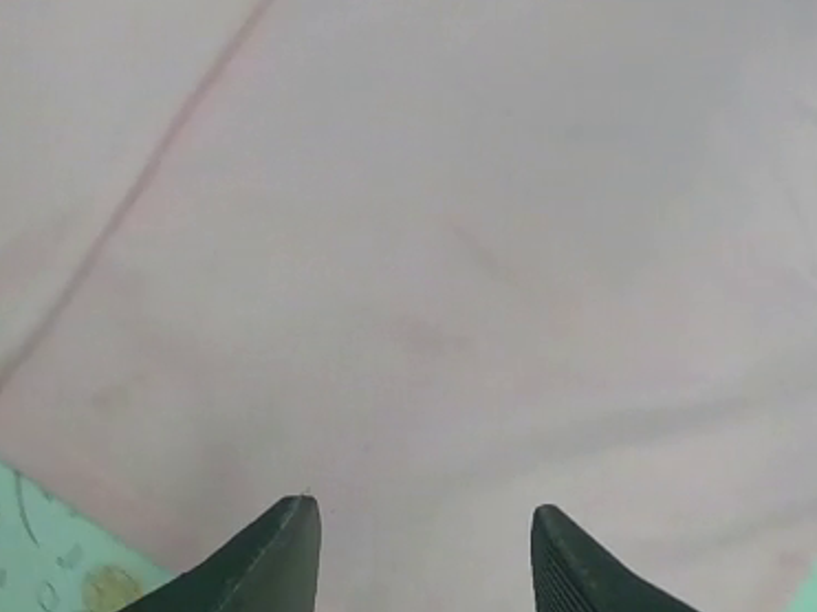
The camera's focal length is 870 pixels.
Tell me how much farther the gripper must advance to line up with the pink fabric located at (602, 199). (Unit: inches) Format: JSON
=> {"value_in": 6.7}
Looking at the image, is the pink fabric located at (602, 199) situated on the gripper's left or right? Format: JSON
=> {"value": "right"}
